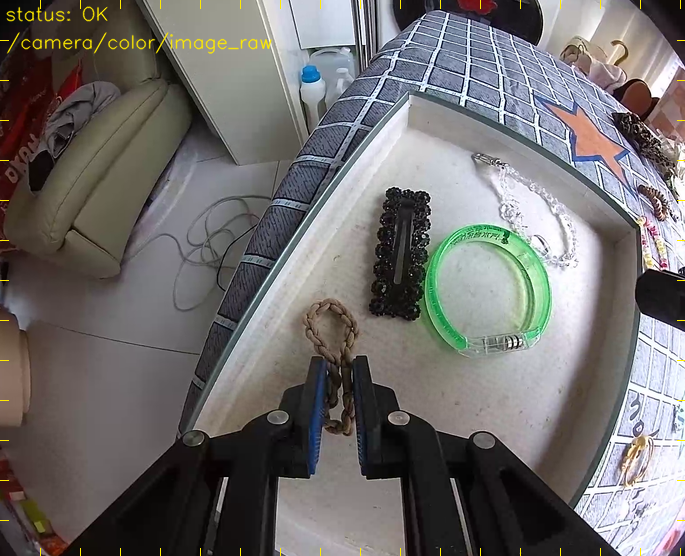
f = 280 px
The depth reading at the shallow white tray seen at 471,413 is 12.3 centimetres.
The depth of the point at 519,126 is 18.9 centimetres.
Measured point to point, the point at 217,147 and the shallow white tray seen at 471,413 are 119.0 centimetres apart.
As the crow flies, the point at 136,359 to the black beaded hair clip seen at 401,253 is 97.5 centimetres.
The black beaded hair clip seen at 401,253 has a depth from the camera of 14.8 centimetres.
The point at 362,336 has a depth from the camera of 14.2 centimetres.
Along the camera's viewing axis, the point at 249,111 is 67.1 centimetres out.
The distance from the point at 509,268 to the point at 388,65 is 23.7 centimetres.
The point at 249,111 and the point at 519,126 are 74.0 centimetres apart.
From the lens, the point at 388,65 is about 22.3 centimetres away.
